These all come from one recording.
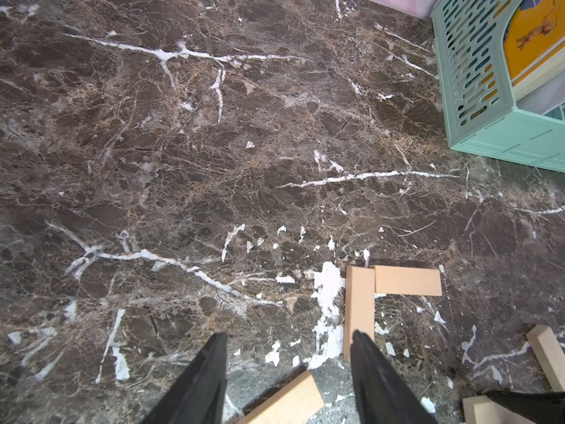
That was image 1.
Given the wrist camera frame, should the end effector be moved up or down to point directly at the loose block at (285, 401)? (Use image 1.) Down.
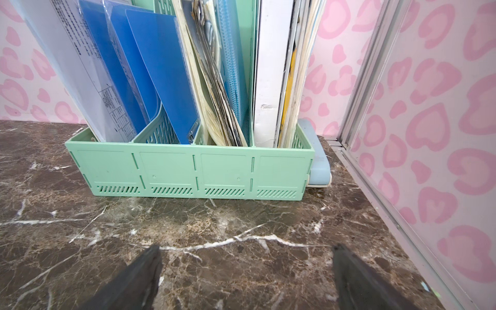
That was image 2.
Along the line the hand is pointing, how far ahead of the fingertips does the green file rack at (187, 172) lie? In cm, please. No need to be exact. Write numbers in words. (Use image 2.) Fifteen centimetres.
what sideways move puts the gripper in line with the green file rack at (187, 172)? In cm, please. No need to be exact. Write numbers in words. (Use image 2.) Nine centimetres to the left.
